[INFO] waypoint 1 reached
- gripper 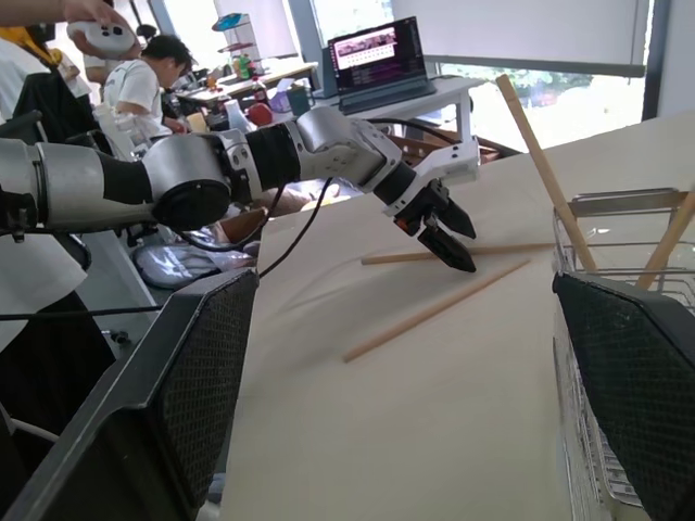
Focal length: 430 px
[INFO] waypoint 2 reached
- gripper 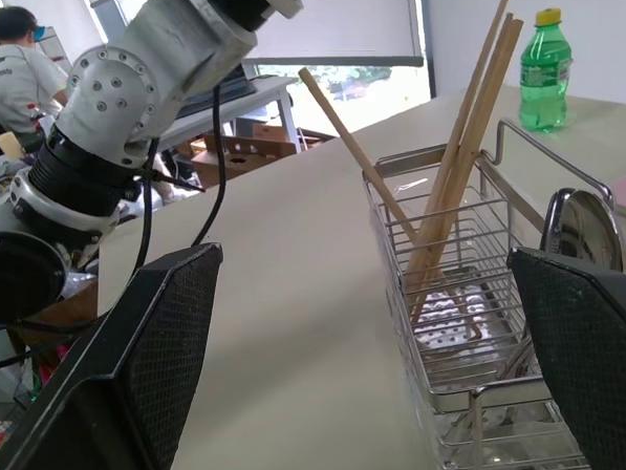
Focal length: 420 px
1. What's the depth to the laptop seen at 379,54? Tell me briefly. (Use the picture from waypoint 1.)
Roughly 152.5cm from the viewpoint.
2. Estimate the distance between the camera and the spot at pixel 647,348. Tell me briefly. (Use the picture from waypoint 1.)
Somewhere near 6.9cm.
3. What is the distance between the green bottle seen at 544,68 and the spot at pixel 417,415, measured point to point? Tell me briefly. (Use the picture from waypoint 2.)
~52.6cm
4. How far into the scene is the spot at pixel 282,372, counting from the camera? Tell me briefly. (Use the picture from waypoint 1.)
Depth: 41.8cm.
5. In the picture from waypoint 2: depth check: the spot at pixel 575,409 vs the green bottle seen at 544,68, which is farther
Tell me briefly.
That's the green bottle seen at 544,68.
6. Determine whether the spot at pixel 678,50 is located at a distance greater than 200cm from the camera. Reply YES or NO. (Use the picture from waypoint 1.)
NO.
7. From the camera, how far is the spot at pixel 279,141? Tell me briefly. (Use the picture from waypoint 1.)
It's roughly 41.2cm from the lens.
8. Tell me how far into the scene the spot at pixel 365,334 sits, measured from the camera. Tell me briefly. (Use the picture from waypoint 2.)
It's 37.2cm away.
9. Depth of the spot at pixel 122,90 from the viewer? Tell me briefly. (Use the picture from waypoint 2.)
The camera is 24.0cm from the spot at pixel 122,90.
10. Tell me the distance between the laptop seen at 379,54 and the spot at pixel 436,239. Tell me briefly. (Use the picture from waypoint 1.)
Best guess: 127.4cm.
